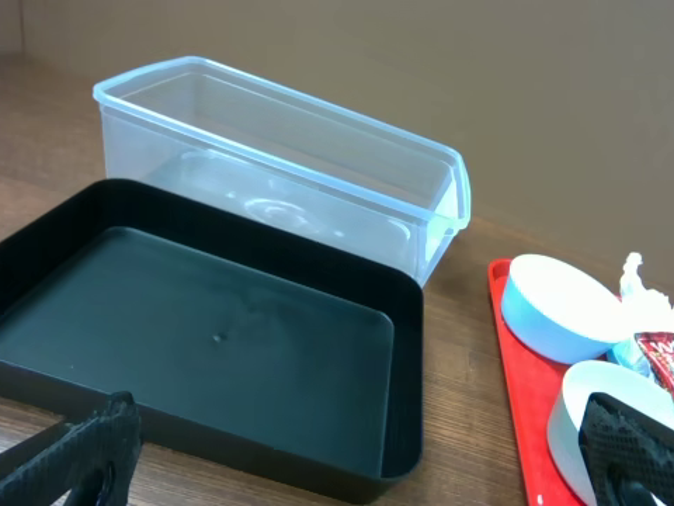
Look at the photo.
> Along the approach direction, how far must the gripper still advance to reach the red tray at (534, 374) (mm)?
For the fingertips to be even with the red tray at (534, 374), the arm must advance 236 mm.
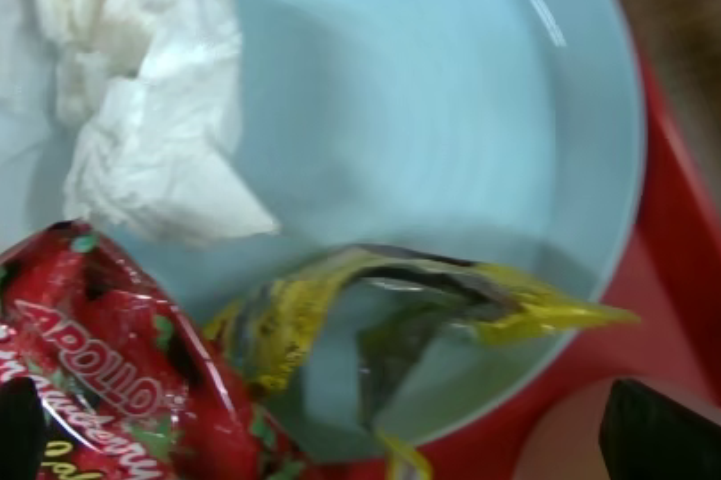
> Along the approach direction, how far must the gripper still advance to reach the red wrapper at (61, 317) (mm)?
For the fingertips to be even with the red wrapper at (61, 317), the arm must advance 20 mm.
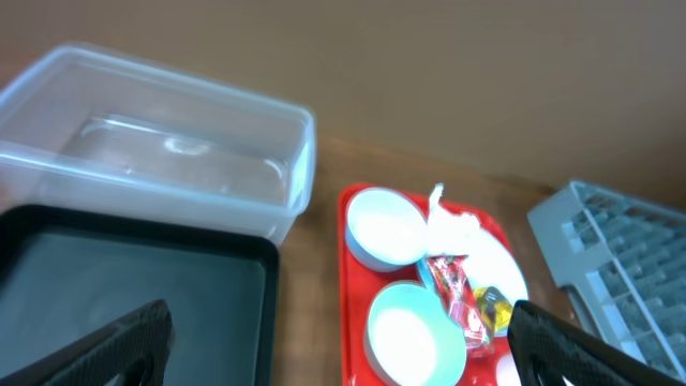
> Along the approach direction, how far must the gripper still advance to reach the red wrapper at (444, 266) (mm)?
For the fingertips to be even with the red wrapper at (444, 266), the arm must advance 283 mm.
